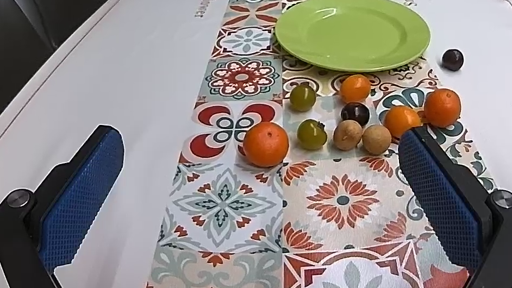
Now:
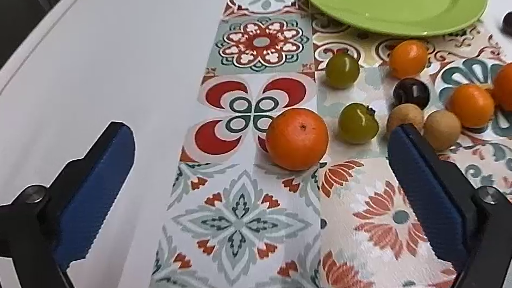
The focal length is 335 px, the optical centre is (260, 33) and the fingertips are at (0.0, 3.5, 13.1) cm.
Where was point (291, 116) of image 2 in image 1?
[261, 127]
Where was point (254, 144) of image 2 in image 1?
[234, 150]
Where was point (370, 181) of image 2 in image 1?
[320, 175]
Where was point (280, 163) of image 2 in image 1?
[253, 161]
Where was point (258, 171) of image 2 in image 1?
[237, 168]
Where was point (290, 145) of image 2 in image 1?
[260, 147]
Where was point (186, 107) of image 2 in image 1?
[182, 124]
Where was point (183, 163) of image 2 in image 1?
[181, 163]
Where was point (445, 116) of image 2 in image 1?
[378, 128]
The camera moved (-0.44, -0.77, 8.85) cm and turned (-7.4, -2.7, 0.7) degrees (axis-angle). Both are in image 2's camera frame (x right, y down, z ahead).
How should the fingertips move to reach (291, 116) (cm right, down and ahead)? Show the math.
Match in image 1: (261, 127)
Lens distortion: small
With the camera's turn undone = (261, 127) rotated by (7.4, 2.7, -0.7) degrees = (277, 82)
Parallax in y = 82 - 116 = -34 px
Pixels from centre = 82 - 33 = 49 px
Depth = (focal length × move down - pixels from centre × move ahead) / parallax = (335 × (-0.77) - 49 × 8.85) / (-34) = (-257.95 - 433.65) / (-34) = -691.6 / (-34) = 20.3 cm
Right of the camera = (x - centre x) × depth / focal length = (291 - 260) × 20.3 / 335 = 1.9 cm
Down from the camera = (y - centre y) × depth / focal length = (116 - 33) × 20.3 / 335 = 5.0 cm
Offset = (right, down, depth) - fingertips = (1.9, 5.0, 20.3) - (0.0, 3.5, 13.1) = (1.9, 1.5, 7.2) cm
Between the fingers? no
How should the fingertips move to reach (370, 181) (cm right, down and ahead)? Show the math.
Match in image 1: (320, 175)
Lens distortion: significant, but it mostly cancels in the depth
With the camera's turn undone = (320, 175) rotated by (7.4, 2.7, -0.7) degrees = (335, 127)
Parallax in y = 127 - 181 = -54 px
Pixels from centre = 127 - 33 = 94 px
Depth = (focal length × move down - pixels from centre × move ahead) / parallax = (335 × (-0.77) - 94 × 8.85) / (-54) = (-257.95 - 831.9) / (-54) = -1089.85 / (-54) = 20.2 cm
Right of the camera ≈ 7.4 cm
Down from the camera ≈ 10.0 cm
Offset = (right, down, depth) - fingertips = (7.4, 10.0, 20.2) - (0.0, 3.5, 13.1) = (7.4, 6.5, 7.1) cm
Between the fingers? no
